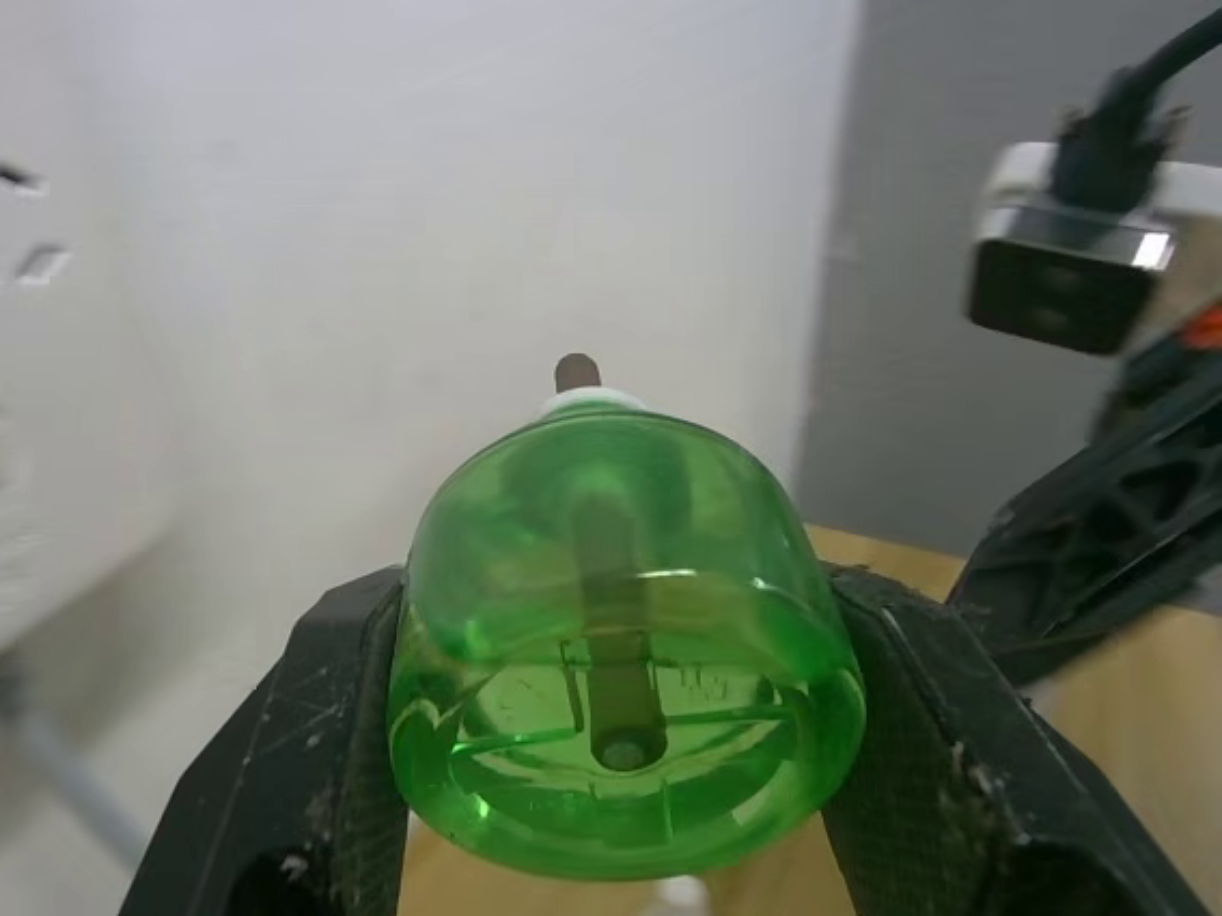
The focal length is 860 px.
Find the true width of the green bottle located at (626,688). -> Around 40 mm across.
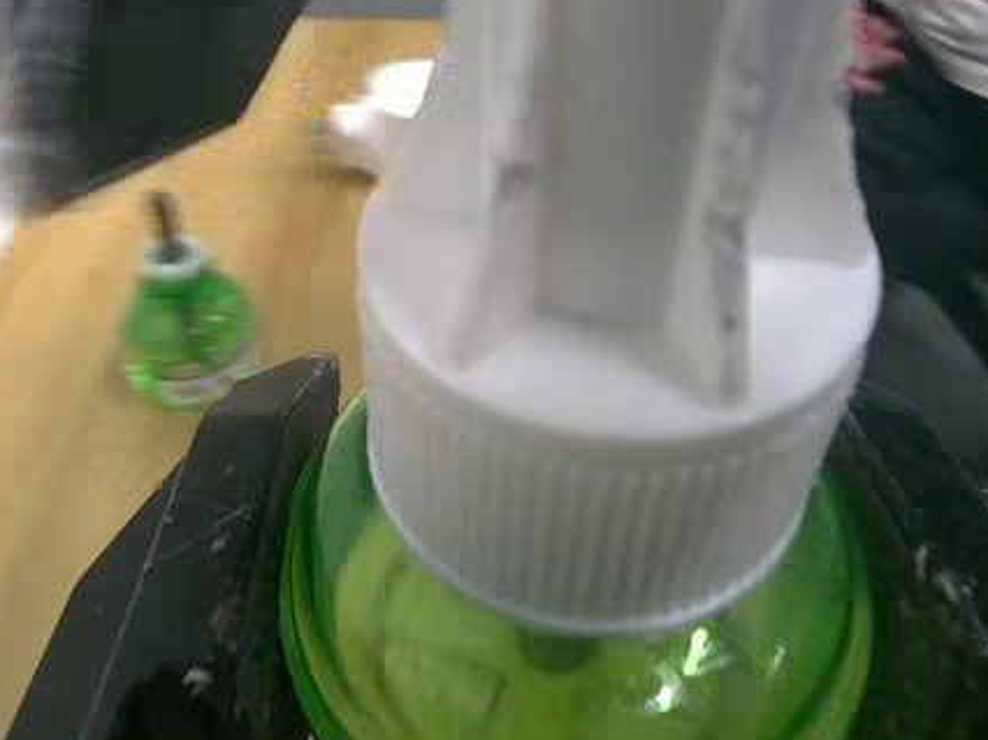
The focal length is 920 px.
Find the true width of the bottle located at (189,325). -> Around 39 mm across.
